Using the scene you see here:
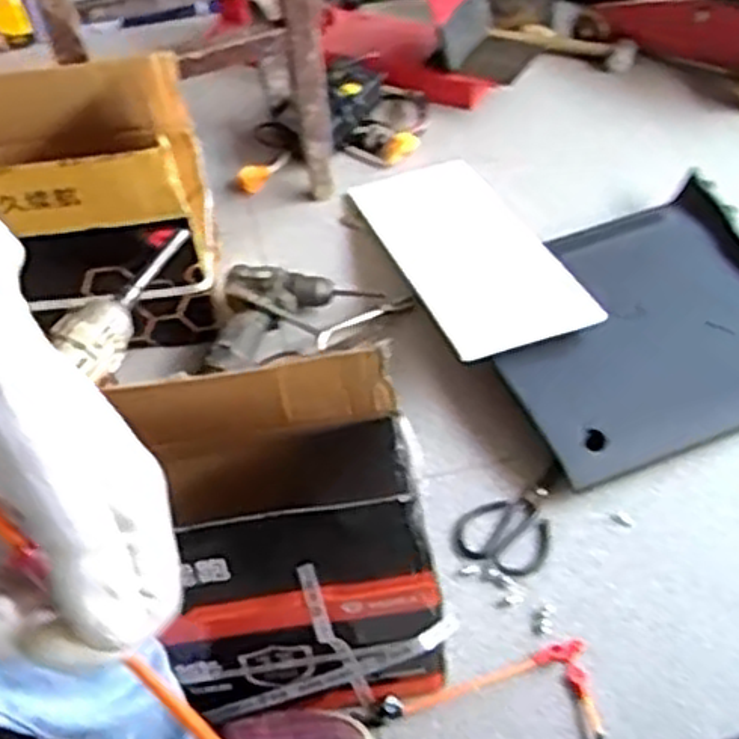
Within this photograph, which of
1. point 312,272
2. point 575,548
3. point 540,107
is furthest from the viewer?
point 540,107

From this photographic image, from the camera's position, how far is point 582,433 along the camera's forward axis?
40.40 inches

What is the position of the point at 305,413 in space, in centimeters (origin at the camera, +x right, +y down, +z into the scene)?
(-5.7, 4.1, 84.5)

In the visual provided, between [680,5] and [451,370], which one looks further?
[680,5]

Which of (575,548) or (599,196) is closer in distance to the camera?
(575,548)

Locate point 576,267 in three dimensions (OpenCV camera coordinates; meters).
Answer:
(0.264, -0.128, 1.201)

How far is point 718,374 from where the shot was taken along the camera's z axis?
1068 mm

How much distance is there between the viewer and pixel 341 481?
2.692 feet

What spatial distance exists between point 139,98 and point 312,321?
340 millimetres

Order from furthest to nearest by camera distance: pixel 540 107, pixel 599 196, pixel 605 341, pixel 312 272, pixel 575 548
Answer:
pixel 540 107 → pixel 599 196 → pixel 312 272 → pixel 605 341 → pixel 575 548

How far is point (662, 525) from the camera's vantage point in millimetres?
991

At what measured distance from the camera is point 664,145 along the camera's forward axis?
1.451 metres

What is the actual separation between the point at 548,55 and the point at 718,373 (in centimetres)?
79.3

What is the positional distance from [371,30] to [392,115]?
22.2 cm

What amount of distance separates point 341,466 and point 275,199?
707 mm

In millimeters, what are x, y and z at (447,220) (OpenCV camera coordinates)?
(108, -203, 1312)

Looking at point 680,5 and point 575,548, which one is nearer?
point 575,548

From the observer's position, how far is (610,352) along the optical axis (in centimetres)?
111.8

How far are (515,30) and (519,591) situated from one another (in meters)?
1.135

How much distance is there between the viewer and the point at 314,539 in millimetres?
701

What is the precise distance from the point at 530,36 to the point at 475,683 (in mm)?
1225

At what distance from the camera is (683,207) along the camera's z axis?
126.7cm

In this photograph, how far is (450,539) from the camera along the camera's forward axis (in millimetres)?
992
